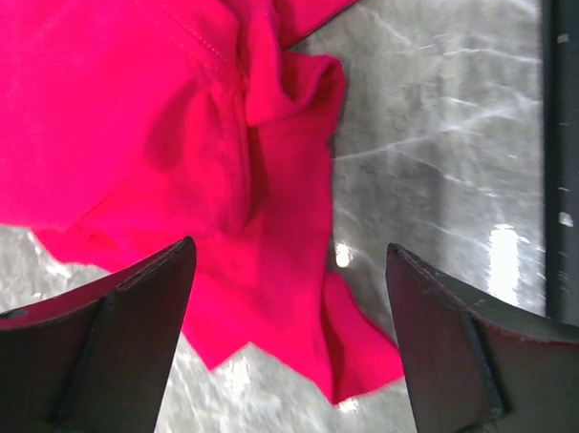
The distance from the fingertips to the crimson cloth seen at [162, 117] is 8.5 cm.
